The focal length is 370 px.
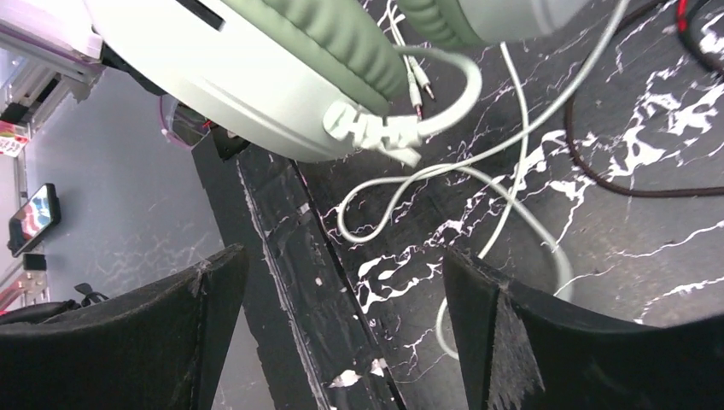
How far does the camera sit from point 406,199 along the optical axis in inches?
12.81

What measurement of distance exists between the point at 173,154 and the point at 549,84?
0.46 metres

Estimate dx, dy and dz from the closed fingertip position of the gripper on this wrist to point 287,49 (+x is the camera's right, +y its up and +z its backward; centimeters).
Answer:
(-1.5, 6.7, 3.5)

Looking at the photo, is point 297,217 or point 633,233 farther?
point 297,217

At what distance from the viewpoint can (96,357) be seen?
0.207 feet

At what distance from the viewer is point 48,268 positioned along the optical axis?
614 millimetres

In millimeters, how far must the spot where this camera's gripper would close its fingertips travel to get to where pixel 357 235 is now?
193

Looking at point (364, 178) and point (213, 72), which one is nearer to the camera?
point (213, 72)

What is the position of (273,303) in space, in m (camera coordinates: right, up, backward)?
(-0.090, -0.095, -0.373)

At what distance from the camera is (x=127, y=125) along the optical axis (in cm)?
57.3

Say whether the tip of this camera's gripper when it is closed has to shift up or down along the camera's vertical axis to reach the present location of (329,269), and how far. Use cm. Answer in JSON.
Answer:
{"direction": "down", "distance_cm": 4.0}

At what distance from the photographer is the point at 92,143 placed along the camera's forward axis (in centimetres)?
61.6

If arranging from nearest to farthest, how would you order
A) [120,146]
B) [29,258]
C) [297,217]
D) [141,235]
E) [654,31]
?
[654,31] → [297,217] → [141,235] → [120,146] → [29,258]

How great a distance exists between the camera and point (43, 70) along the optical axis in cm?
73.1

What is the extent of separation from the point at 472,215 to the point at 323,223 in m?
0.14

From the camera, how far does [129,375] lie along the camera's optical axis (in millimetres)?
72

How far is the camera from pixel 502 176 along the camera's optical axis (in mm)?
290

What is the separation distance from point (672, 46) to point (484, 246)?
0.19 meters

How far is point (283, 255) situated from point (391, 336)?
140 millimetres

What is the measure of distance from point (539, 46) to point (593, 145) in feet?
0.31

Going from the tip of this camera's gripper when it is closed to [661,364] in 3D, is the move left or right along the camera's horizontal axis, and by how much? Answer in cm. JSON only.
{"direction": "right", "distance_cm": 4.5}

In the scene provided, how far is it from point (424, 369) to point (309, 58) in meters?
0.26

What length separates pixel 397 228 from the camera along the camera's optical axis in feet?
1.06

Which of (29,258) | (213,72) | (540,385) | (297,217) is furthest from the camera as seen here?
(29,258)

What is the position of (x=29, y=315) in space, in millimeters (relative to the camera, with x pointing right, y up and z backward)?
(-438, -140, -481)

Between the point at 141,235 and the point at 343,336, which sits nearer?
the point at 343,336

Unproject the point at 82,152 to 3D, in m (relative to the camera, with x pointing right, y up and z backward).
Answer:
(-0.480, 0.097, -0.627)
